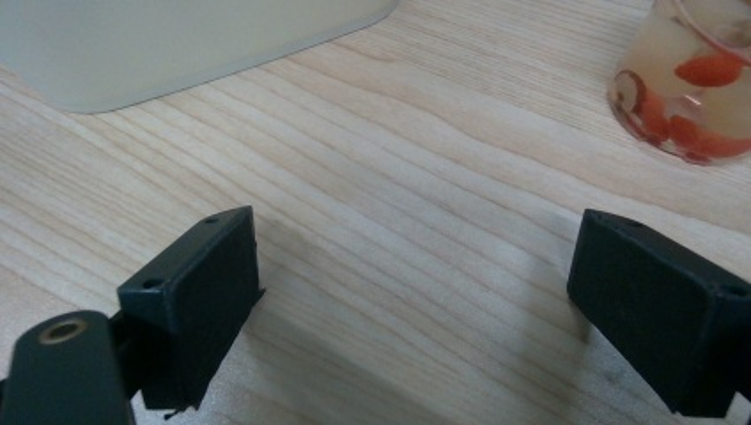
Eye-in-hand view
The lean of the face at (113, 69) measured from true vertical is 1 deg.
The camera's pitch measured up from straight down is 27 deg.
